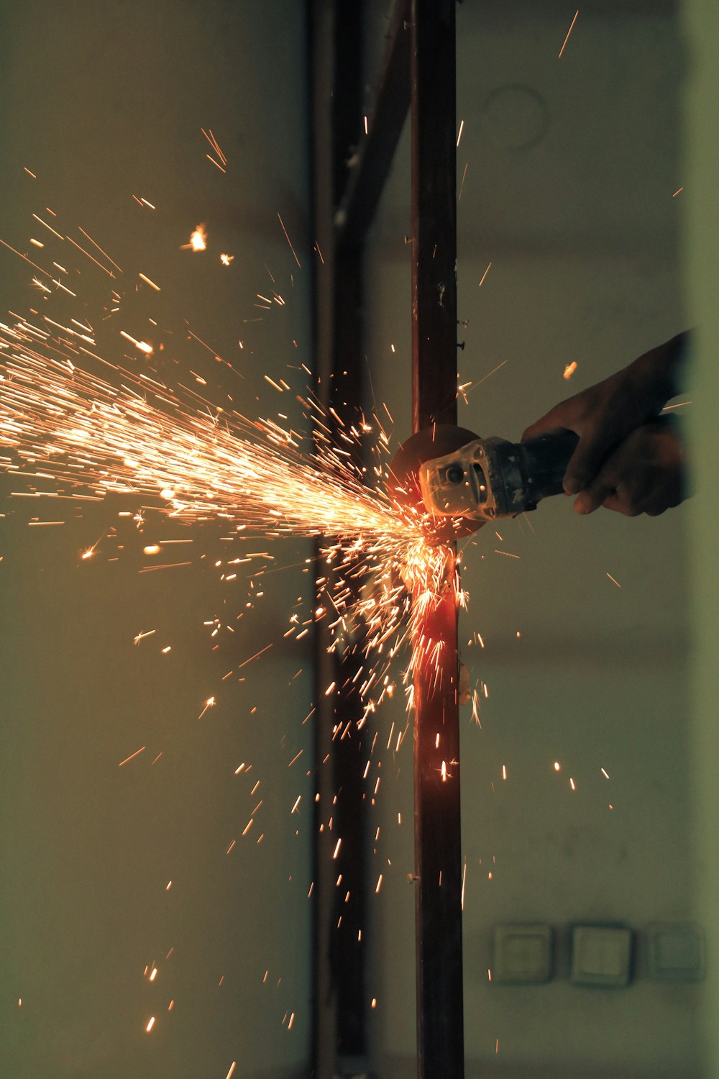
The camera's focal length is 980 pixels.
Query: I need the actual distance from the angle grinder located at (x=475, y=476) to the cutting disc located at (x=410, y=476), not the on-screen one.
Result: The distance of the angle grinder located at (x=475, y=476) from the cutting disc located at (x=410, y=476) is about 0.4 feet.
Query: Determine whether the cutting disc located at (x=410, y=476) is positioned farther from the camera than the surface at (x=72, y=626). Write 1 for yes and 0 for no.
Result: 0
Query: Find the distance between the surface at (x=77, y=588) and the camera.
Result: By my estimate, the surface at (x=77, y=588) is 4.0 feet from the camera.
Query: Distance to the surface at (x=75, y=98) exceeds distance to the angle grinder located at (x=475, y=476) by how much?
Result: Along the optical axis, the surface at (x=75, y=98) lies beyond the angle grinder located at (x=475, y=476) by 1.2 feet.
